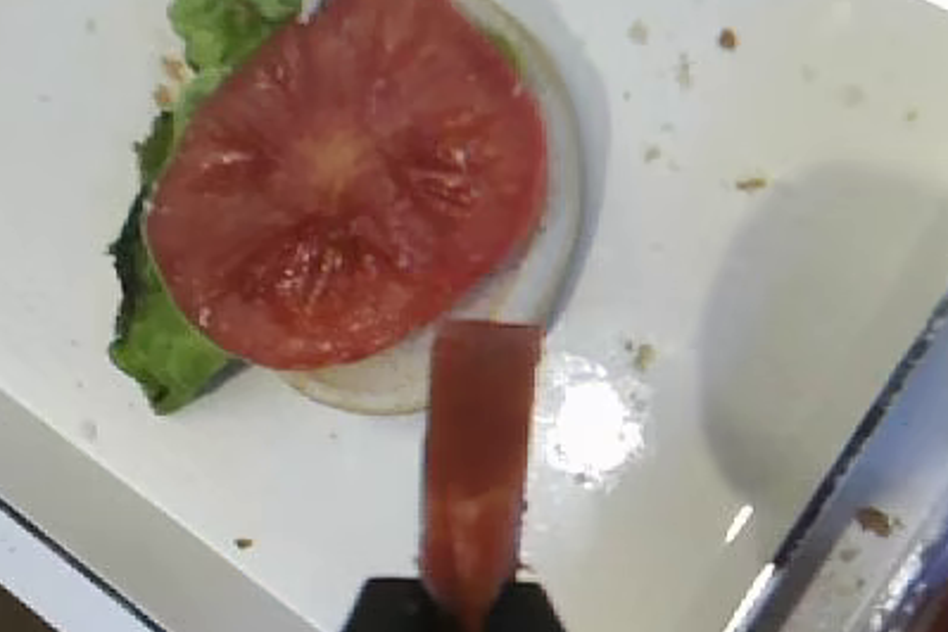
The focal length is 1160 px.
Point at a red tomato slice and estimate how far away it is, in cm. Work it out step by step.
Position in the image: (359, 174)
Edges: (191, 318), (500, 54)
Span in the image = sqrt((500 - 191)**2 + (318 - 54)**2) = 406 px
Actual span ~ 8.0 cm
Distance = focal length * actual span / span in the image = 1160 * 8.0 / 406 = 22.9 cm
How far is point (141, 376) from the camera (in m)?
0.27
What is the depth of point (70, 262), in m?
0.29
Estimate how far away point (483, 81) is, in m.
0.21
